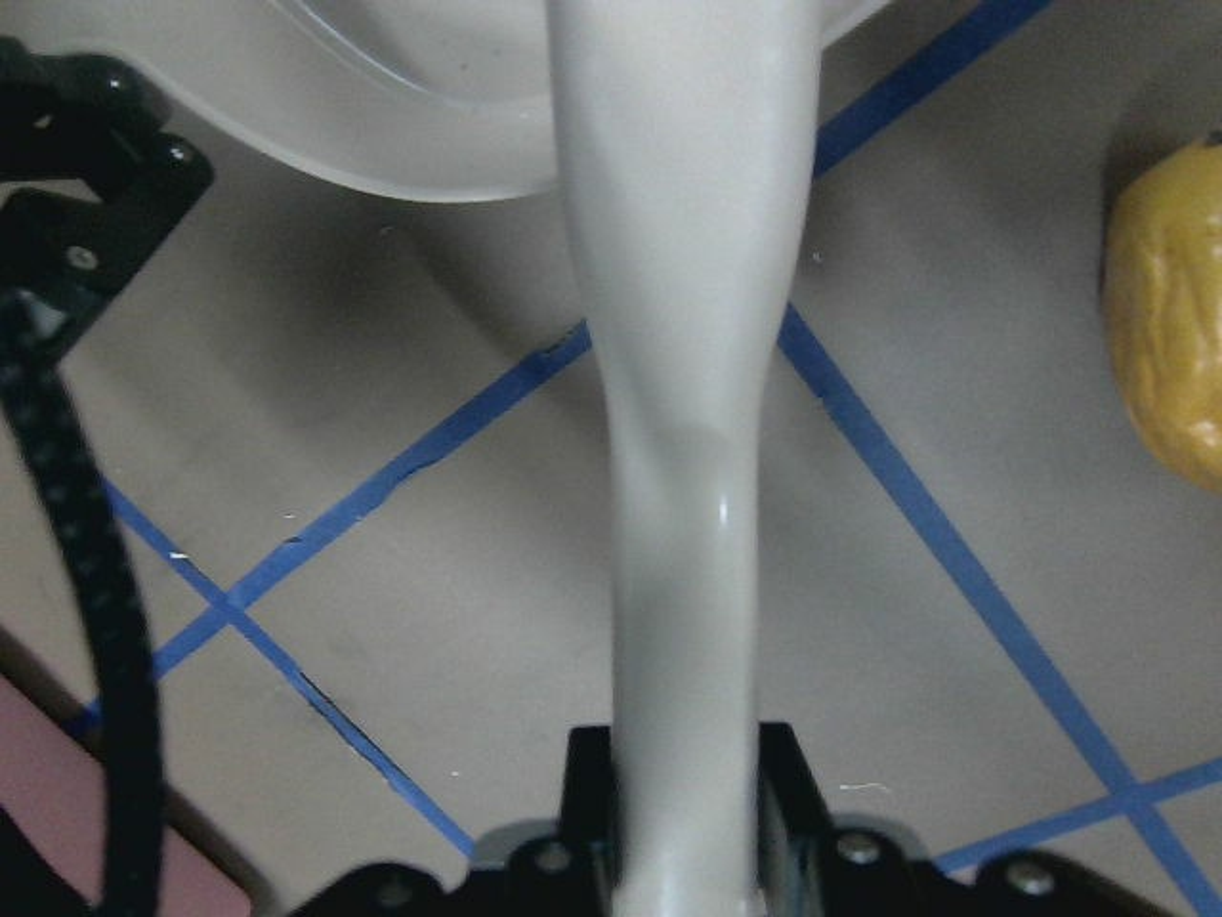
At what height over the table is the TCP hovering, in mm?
The tips are 125 mm up.
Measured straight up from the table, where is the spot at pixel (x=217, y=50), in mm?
Its height is 36 mm.
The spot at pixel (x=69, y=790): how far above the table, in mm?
It's 26 mm up.
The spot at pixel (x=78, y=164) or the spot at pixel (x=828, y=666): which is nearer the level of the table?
It's the spot at pixel (x=828, y=666).
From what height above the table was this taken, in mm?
The camera is at 242 mm.
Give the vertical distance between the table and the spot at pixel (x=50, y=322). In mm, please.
It's 107 mm up.
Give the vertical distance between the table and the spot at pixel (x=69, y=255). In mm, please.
Its height is 103 mm.
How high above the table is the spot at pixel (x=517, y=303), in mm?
Its height is 0 mm.
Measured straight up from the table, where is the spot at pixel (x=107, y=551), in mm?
Its height is 124 mm.
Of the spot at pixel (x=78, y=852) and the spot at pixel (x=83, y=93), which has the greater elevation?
The spot at pixel (x=83, y=93) is higher.
